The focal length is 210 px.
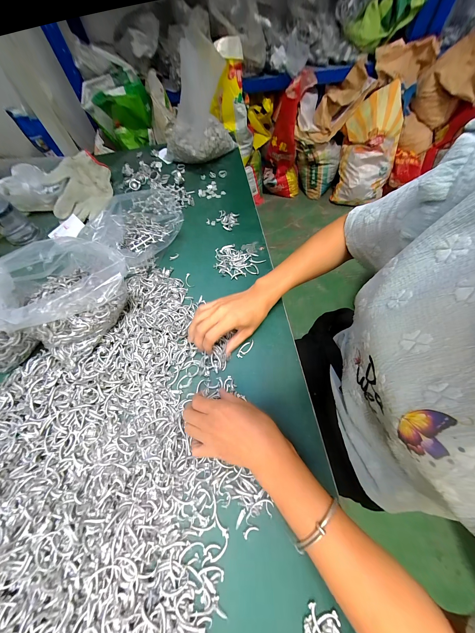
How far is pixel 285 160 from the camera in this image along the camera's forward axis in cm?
145.0

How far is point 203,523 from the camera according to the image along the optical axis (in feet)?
0.828

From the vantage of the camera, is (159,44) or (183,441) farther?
(159,44)

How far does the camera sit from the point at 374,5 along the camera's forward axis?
1219 mm

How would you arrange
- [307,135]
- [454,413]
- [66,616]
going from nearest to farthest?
[454,413], [66,616], [307,135]

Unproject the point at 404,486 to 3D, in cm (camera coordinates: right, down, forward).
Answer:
(24.7, 25.3, 31.2)

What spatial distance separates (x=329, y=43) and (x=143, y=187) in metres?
1.530

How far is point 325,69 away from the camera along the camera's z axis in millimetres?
1246

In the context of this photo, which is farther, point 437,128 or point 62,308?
point 437,128

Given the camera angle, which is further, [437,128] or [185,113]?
[437,128]

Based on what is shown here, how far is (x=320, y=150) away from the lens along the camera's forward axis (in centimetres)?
145.2

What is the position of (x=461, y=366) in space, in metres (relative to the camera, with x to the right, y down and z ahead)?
(0.184, 0.042, 0.175)

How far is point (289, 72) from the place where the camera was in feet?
3.972

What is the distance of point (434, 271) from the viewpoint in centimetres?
20.2

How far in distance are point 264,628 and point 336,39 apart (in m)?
2.152

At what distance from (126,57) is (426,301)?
184.8 centimetres

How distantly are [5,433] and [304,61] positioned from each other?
75.41 inches

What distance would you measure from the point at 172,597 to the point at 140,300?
0.382m

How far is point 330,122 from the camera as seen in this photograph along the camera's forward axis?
53.98 inches

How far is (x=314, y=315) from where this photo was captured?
4.062ft

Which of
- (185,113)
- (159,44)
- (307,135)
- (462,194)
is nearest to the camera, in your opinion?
(462,194)

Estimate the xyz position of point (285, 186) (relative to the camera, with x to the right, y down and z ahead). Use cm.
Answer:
(36.2, -98.7, 164.2)

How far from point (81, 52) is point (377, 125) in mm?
1586
